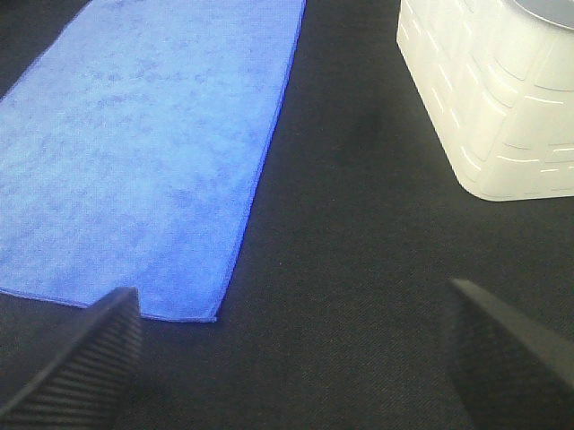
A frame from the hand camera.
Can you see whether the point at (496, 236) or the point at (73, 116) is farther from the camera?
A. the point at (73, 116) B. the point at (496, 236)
A
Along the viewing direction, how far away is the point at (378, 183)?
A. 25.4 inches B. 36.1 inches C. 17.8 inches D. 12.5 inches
C
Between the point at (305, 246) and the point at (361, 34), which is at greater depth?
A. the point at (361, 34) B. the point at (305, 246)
A
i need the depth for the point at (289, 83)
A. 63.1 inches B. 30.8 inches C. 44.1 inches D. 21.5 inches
D
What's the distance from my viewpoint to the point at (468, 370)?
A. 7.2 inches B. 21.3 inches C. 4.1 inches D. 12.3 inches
C
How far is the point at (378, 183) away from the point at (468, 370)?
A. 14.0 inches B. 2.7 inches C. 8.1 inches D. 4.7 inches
A
